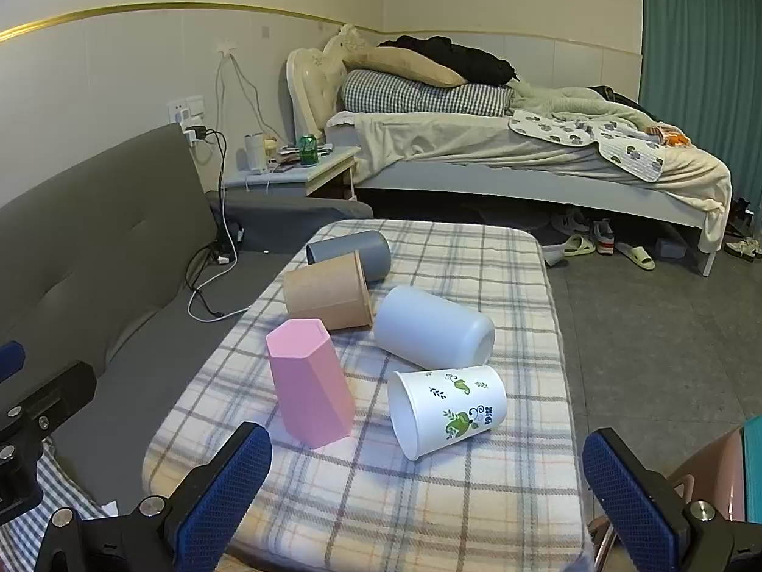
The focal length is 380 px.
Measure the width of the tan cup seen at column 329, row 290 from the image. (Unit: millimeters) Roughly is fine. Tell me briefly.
Roughly 90 mm.

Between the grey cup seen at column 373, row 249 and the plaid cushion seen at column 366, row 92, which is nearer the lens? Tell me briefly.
Should be the grey cup.

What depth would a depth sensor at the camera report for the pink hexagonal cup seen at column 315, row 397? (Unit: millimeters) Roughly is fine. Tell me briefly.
Looks like 278 mm.

